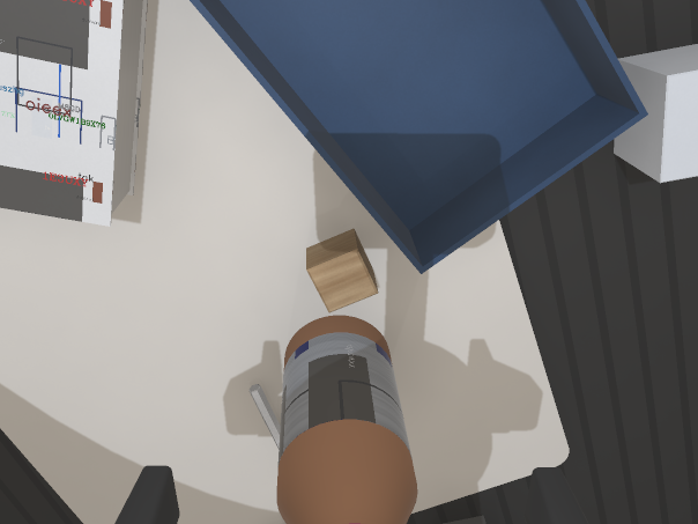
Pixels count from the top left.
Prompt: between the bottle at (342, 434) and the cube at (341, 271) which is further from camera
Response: The cube.

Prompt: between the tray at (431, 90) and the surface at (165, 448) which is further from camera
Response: The surface at (165, 448).

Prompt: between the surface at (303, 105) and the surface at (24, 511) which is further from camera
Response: The surface at (24, 511).

